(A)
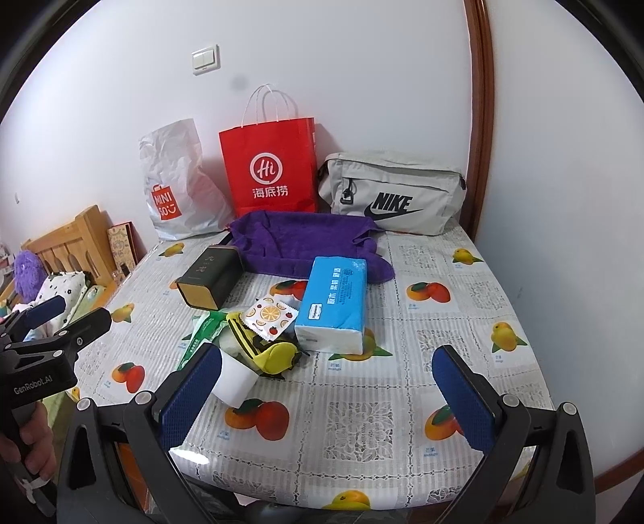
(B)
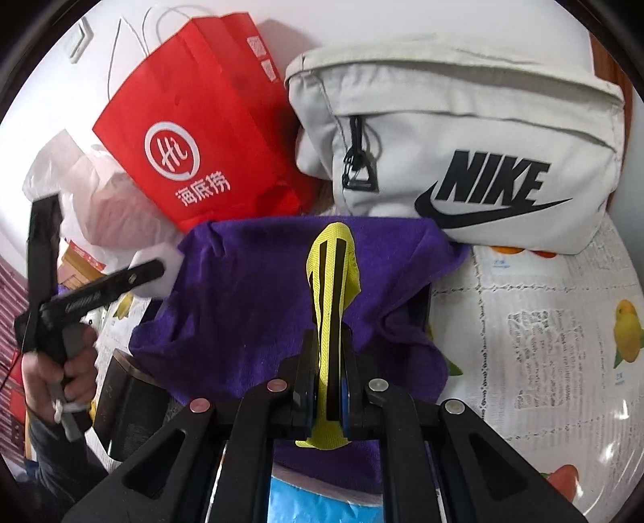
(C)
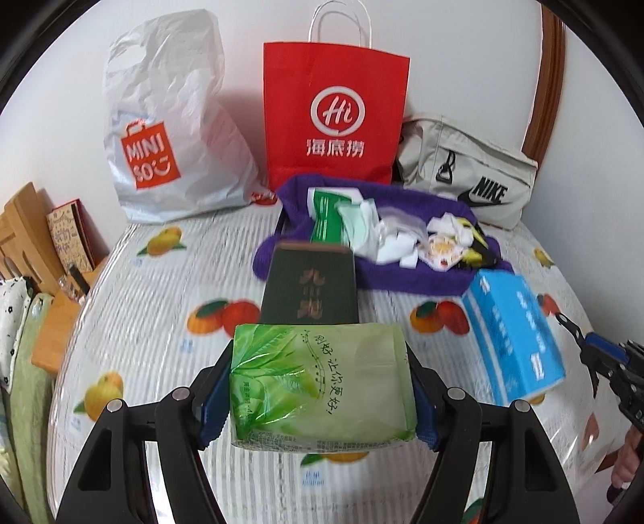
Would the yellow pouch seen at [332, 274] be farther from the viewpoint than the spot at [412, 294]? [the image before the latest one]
No
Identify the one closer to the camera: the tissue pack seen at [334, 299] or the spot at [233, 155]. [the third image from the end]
The nearer one is the tissue pack seen at [334, 299].
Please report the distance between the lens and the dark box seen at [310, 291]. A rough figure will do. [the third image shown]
Roughly 201 millimetres.
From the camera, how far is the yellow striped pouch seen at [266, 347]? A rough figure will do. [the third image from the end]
Estimated at 298 millimetres.
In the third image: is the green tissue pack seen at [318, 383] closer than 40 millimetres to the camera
No
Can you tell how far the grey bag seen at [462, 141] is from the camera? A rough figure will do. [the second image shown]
Approximately 135 millimetres.
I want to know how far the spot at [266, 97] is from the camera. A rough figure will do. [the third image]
Its depth is about 293 millimetres.
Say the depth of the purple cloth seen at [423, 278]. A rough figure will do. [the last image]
It's roughly 269 millimetres from the lens.
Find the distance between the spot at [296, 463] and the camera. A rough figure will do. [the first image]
215 millimetres or so.
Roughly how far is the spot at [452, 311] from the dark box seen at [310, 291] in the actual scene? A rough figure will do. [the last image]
Approximately 191 millimetres.
